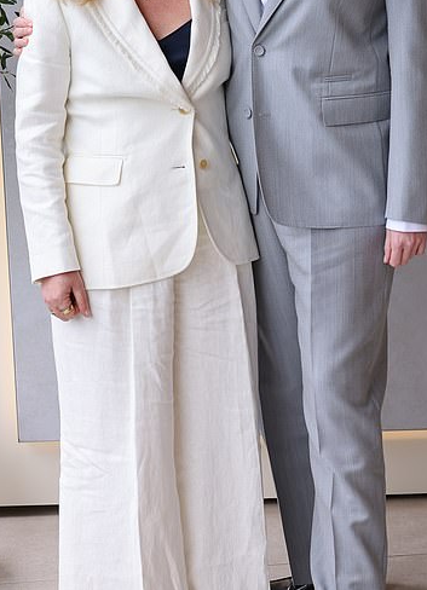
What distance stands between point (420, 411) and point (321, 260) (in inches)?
44.6

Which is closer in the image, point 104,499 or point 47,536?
point 104,499

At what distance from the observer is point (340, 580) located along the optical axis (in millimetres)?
2566

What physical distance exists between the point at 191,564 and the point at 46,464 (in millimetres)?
1008

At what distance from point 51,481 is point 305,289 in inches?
53.9

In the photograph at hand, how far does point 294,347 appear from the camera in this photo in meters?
2.69

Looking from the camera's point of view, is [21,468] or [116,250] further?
[21,468]

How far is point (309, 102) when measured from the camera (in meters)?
2.38

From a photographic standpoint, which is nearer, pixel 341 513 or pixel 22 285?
pixel 341 513

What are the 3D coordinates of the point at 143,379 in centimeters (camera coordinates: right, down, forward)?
(-15, 18, 246)

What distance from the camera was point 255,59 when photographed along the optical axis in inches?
94.9

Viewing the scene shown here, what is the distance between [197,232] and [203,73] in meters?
0.34

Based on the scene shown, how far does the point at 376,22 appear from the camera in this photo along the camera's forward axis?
239 centimetres

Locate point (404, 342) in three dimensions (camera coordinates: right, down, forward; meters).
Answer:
(0.56, 0.14, 3.40)

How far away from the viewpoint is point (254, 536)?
262cm

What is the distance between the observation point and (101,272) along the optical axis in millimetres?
2414

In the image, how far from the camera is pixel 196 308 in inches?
98.6

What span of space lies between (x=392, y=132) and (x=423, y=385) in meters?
1.23

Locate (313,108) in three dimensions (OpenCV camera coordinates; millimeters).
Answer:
(208, -388, 2385)

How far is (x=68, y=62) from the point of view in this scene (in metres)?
2.38

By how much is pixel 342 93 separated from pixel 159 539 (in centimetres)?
103
